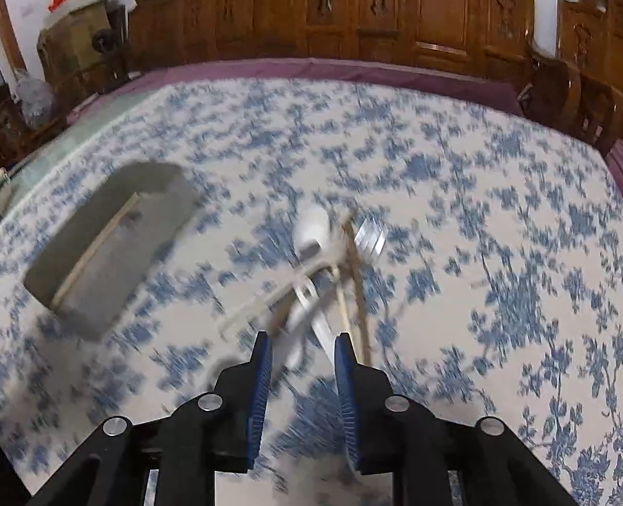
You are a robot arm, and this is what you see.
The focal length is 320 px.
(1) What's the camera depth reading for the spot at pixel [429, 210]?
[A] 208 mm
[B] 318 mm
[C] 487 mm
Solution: [B] 318 mm
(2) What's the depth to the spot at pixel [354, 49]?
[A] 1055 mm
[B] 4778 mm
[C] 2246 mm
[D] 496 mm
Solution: [A] 1055 mm
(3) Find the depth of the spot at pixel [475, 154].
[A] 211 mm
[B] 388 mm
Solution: [B] 388 mm
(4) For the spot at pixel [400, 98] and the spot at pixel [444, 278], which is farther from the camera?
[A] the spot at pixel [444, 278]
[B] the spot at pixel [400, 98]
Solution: [B] the spot at pixel [400, 98]
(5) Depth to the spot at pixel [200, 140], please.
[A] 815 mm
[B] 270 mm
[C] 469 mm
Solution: [C] 469 mm
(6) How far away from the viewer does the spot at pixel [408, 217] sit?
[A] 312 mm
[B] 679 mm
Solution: [A] 312 mm
